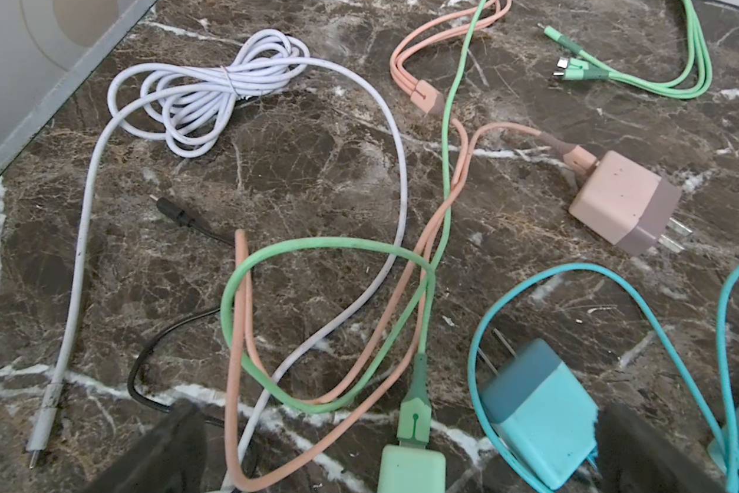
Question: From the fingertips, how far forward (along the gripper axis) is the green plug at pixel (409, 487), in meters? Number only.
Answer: 0.030

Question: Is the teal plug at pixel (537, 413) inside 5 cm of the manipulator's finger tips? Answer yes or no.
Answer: No.

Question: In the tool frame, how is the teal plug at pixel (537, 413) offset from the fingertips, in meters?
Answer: 0.064 right, then 0.070 down, then 0.057 forward

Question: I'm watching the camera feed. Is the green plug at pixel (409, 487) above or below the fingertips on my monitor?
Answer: Below.

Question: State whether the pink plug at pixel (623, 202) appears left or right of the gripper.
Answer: right

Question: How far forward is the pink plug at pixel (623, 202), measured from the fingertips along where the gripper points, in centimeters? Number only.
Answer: 13.7

